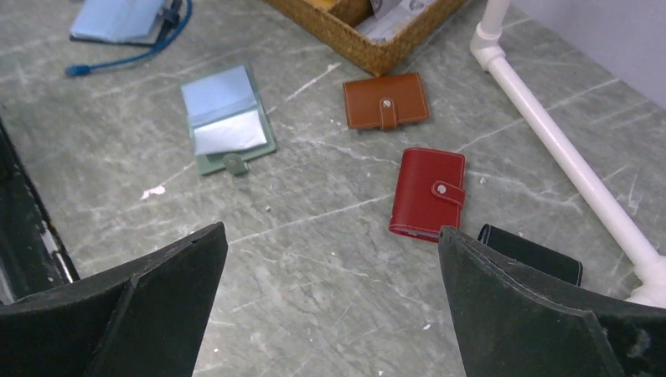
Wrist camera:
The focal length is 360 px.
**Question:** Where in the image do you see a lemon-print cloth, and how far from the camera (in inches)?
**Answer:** No lemon-print cloth in this image

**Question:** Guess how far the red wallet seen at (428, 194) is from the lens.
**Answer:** 16.4 inches

